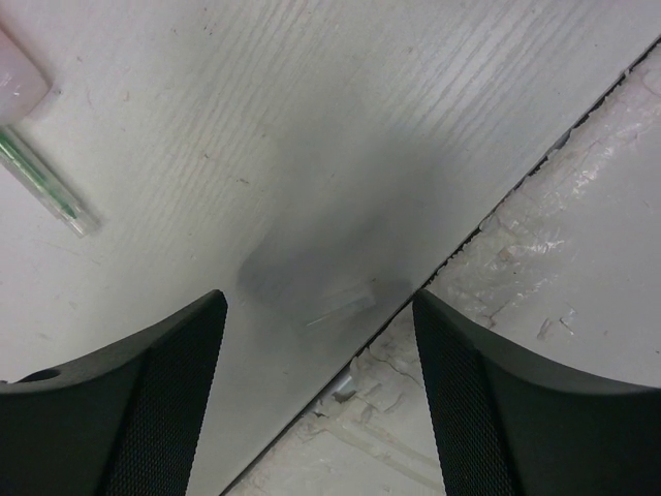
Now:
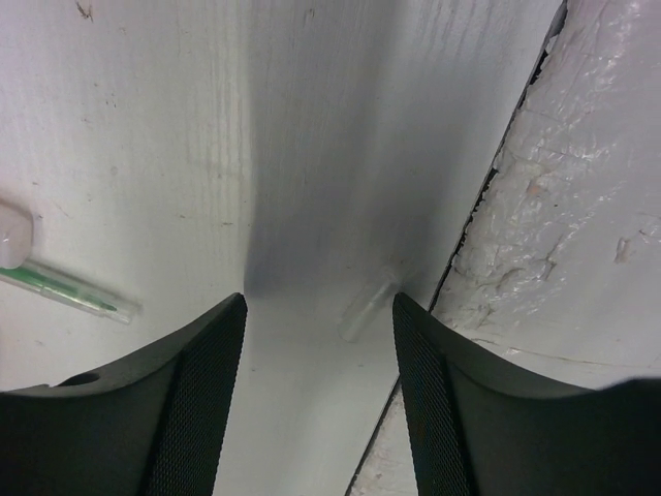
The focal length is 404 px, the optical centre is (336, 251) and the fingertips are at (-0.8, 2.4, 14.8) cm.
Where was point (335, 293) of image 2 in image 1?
[303, 288]
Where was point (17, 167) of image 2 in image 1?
[72, 37]
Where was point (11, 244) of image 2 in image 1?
[17, 100]
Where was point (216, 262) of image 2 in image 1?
[209, 213]
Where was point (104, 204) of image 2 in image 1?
[137, 110]
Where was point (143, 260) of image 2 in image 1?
[137, 180]
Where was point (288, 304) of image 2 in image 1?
[255, 283]
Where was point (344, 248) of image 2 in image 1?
[334, 248]
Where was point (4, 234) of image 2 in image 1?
[18, 86]
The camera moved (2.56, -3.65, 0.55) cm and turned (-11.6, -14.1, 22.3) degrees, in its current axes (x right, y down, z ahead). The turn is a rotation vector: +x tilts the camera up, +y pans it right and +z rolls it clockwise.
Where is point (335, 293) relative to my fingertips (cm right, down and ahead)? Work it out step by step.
Same point in image 1: (303, 288)
Lens distortion: small
With the camera's turn undone = (303, 288) rotated by (11.6, 14.1, -22.3) degrees = (402, 198)
Disparity in y = 198 - 293 = -95 px
Pixels from centre = 198 - 251 = -53 px
Depth = (focal length * move down - pixels from centre * move ahead) / disparity = (404 * (-3.65) - (-53) * 0.55) / (-95) = (-1474.6 - (-29.15)) / (-95) = -1445.45 / (-95) = 15.2 cm
Right of the camera = (x - centre x) * depth / focal length = (335 - 336) * 15.2 / 404 = 0.0 cm
Down from the camera = (y - centre y) * depth / focal length = (293 - 251) * 15.2 / 404 = 1.6 cm
Offset = (right, down, depth) - fingertips = (0.0, 1.6, 15.2) - (-0.8, 2.4, 14.8) = (0.8, -0.8, 0.4) cm
Would the fingertips close on that exact spot? maybe
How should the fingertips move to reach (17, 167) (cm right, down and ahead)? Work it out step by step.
Same point in image 1: (72, 37)
Lens distortion: small
With the camera's turn undone = (72, 37) rotated by (11.6, 14.1, -22.3) degrees = (106, 62)
Disparity in y = 62 - 167 = -105 px
Pixels from centre = 62 - 251 = -189 px
Depth = (focal length * move down - pixels from centre * move ahead) / disparity = (404 * (-3.65) - (-189) * 0.55) / (-105) = (-1474.6 - (-103.95)) / (-105) = -1370.65 / (-105) = 13.1 cm
Right of the camera = (x - centre x) * depth / focal length = (17 - 336) * 13.1 / 404 = -10.3 cm
Down from the camera = (y - centre y) * depth / focal length = (167 - 251) * 13.1 / 404 = -2.7 cm
Offset = (right, down, depth) - fingertips = (-10.3, -2.7, 13.1) - (-0.8, 2.4, 14.8) = (-9.5, -5.1, -1.7) cm
Would the fingertips close on that exact spot? no
